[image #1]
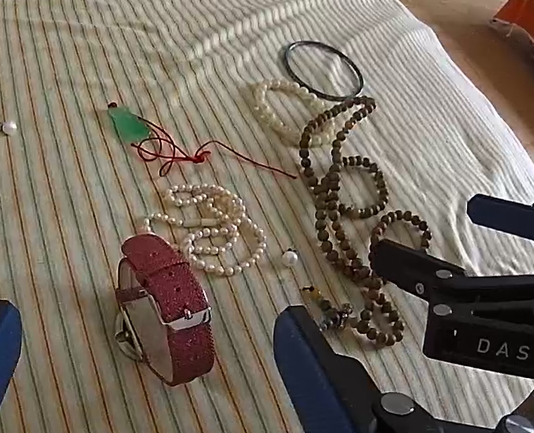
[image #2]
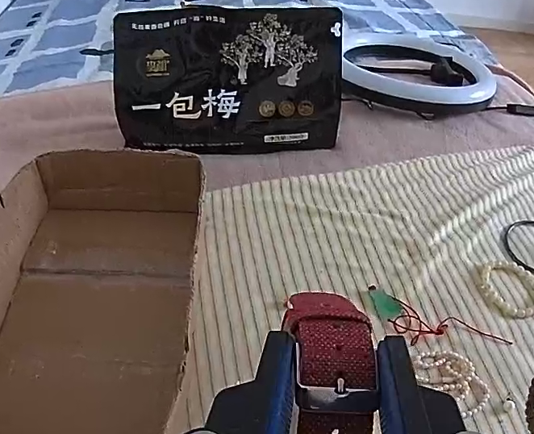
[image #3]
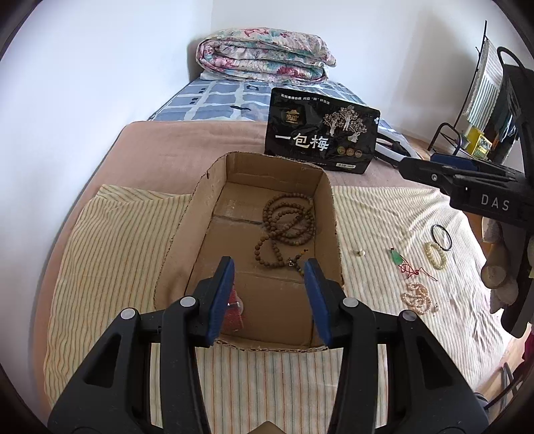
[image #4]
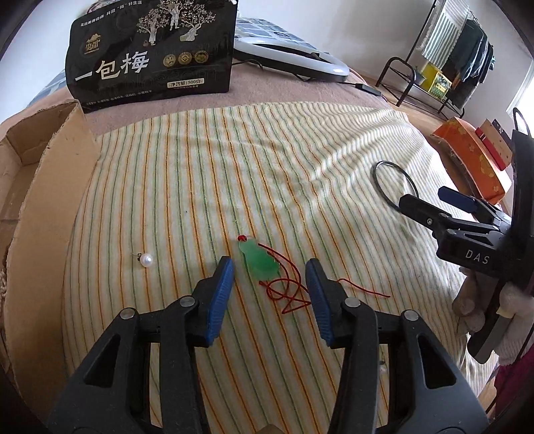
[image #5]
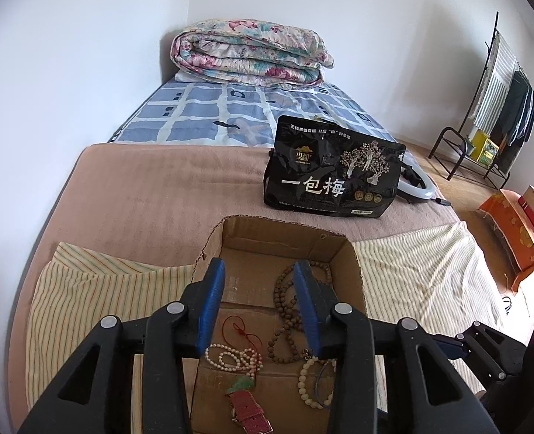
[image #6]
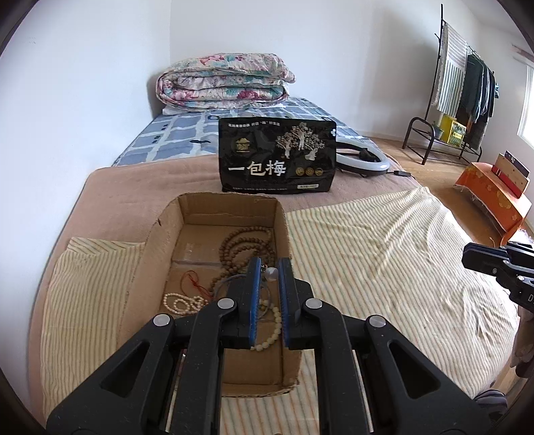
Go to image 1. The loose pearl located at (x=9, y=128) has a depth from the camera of 231 millimeters.
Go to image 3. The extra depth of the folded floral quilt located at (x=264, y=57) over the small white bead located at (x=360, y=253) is 570 millimeters.
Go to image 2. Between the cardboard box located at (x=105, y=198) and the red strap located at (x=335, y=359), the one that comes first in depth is the red strap.
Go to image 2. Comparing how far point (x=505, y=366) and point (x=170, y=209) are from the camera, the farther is point (x=170, y=209).
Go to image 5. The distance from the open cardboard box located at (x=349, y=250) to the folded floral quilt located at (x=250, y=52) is 939 millimeters.
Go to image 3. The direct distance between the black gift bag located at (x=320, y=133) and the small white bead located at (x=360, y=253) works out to 246 millimeters.
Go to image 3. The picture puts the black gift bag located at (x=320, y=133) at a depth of 389 millimeters.
